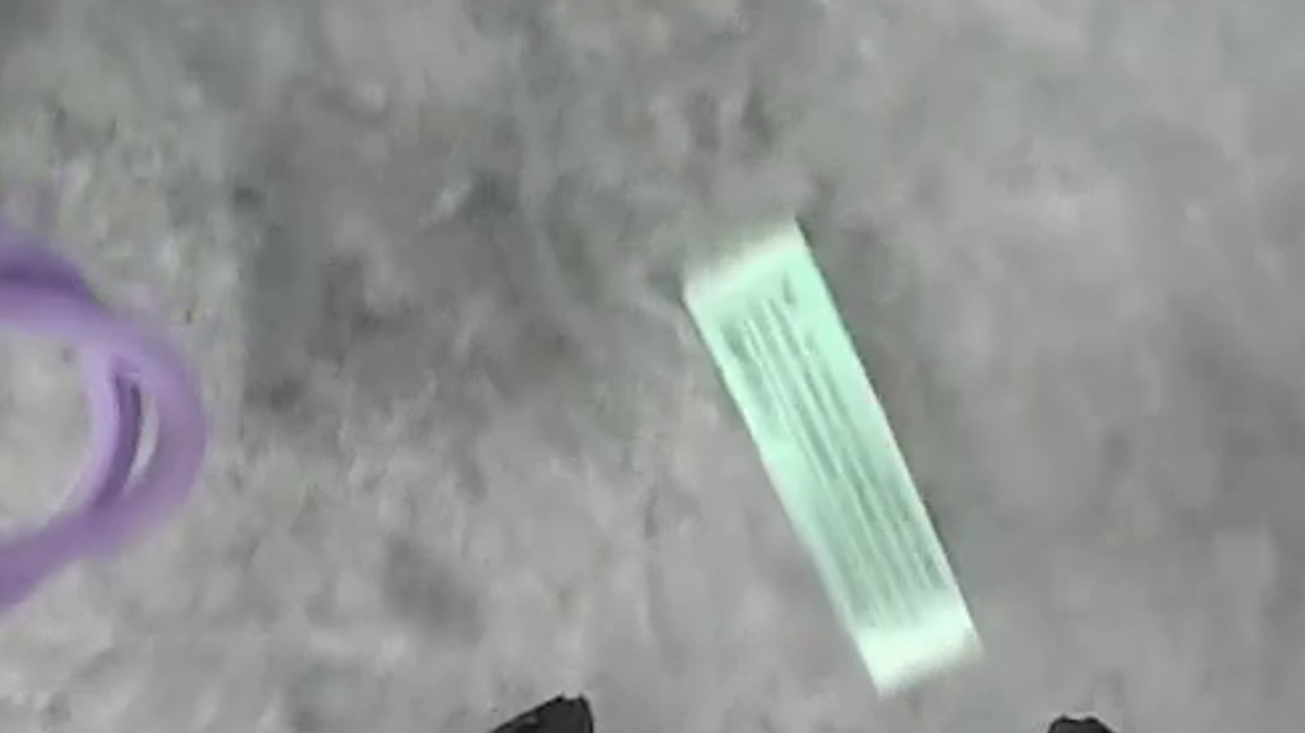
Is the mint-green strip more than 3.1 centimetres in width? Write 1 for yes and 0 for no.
0
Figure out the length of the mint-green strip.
Roughly 6.8 centimetres at its longest.
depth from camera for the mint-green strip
The mint-green strip sits about 16.5 centimetres away.
